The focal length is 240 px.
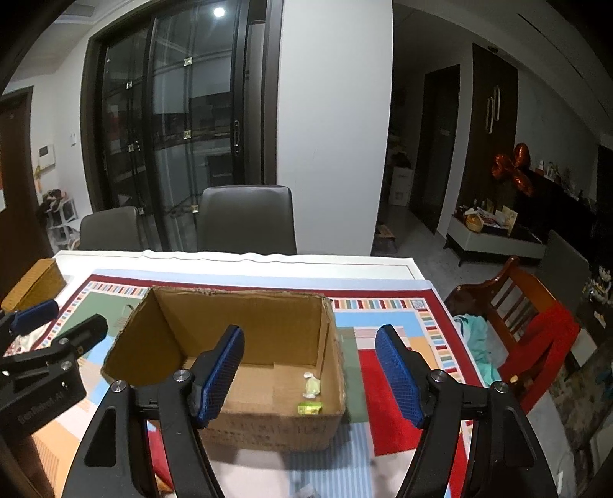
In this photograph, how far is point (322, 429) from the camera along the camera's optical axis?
16.0cm

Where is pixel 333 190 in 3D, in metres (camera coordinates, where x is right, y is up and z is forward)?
(0.128, 0.410, 1.269)

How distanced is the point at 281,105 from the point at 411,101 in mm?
2831

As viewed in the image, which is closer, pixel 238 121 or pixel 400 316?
pixel 400 316

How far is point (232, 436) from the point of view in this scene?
180mm

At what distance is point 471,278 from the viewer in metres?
1.80

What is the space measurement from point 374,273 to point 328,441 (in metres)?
0.44

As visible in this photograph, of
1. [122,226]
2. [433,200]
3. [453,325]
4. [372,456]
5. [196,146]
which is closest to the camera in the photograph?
[372,456]

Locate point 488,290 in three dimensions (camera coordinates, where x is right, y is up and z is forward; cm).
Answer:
(56.8, -8.6, 59.3)

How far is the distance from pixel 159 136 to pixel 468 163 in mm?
2610

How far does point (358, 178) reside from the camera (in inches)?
48.47

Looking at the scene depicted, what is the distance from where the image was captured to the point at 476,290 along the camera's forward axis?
23.19 inches

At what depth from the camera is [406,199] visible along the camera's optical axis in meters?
3.22

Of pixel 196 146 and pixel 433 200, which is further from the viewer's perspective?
pixel 433 200

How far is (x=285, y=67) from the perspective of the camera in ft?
2.92

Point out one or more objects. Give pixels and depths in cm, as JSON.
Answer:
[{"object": "yellow-green packet", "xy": [309, 408], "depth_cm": 26.3}, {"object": "pale green candy", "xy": [311, 385], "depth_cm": 29.8}]

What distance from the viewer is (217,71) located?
951 millimetres

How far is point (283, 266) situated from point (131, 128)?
5.297 ft
